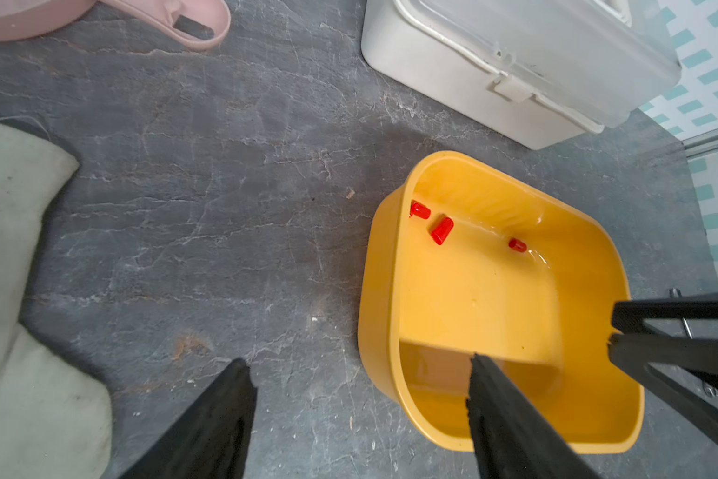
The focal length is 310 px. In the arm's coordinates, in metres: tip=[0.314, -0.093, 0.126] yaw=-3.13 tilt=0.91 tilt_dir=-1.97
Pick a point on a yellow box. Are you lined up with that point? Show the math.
Yellow box: pixel (458, 299)
Where the gripper would land if lowered vertically: (268, 348)
Gap right in the picture ≈ 0.154 m
Gap up in the picture ≈ 0.031 m
Picture right, in the arm's axes = (cos(yaw), sin(yaw)) = (cos(-3.13), sin(-3.13)) = (-1.000, -0.012)
Picture up, in the arm's axes = (-sin(yaw), cos(yaw)) = (0.012, -1.000)
Move = gap right × picture right + gap up × picture up = 0.154 × (-1.000, -0.012) + 0.031 × (0.012, -1.000) = (-0.154, -0.033) m
Goal = tip + move = (0.314, -0.093) + (-0.154, -0.033) = (0.160, -0.126) m
Length of the move = √((-0.154)² + (-0.033)²) = 0.157 m
Lined up (within 0.02 m)? 0.157 ≥ 0.02, so no
